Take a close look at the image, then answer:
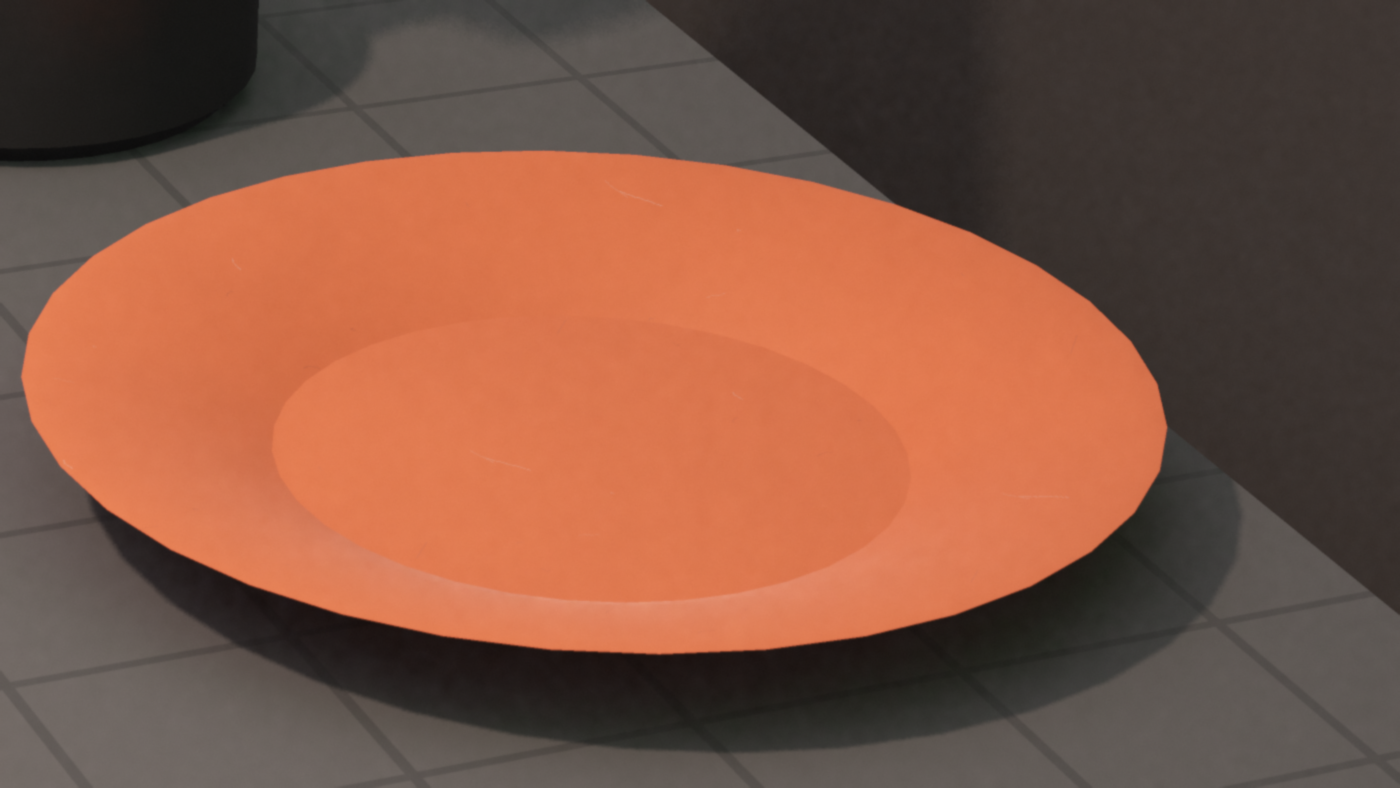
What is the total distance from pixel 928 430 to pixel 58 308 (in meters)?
0.127

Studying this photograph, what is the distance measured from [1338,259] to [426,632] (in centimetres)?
24.6

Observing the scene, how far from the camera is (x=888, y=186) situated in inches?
44.53

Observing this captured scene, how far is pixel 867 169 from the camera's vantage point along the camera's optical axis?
113.8 cm

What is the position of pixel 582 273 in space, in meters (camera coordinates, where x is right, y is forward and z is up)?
(-0.018, 0.888, 0.018)

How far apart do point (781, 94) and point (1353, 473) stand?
209 mm

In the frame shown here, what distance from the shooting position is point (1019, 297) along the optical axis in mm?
874

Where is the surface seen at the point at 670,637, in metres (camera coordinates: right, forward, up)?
(-0.004, 0.770, -0.032)

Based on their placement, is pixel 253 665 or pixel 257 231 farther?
pixel 257 231

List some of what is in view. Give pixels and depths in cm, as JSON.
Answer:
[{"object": "plate", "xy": [594, 402], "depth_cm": 85.7}]

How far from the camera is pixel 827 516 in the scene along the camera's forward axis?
2.717 feet

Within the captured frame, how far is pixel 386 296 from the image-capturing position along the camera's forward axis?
0.877m

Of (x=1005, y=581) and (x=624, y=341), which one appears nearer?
(x=1005, y=581)

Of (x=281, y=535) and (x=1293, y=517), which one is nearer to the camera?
(x=281, y=535)

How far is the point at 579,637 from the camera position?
0.767 meters

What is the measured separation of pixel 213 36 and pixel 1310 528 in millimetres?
212

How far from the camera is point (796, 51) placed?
1158 mm

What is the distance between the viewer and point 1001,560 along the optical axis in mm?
798
